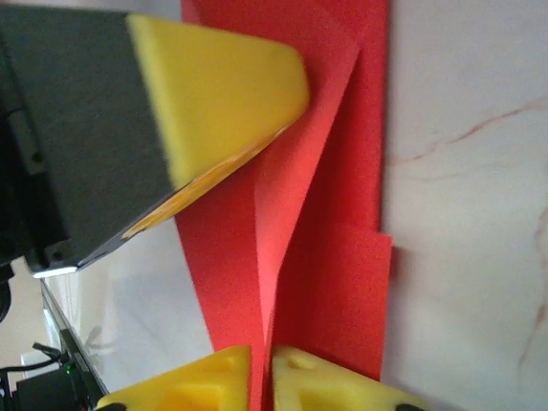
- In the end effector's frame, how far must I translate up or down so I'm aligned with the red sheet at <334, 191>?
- 0.039 m up
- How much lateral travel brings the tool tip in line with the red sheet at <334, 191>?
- 0.018 m to the right
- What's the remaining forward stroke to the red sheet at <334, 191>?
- 0.019 m
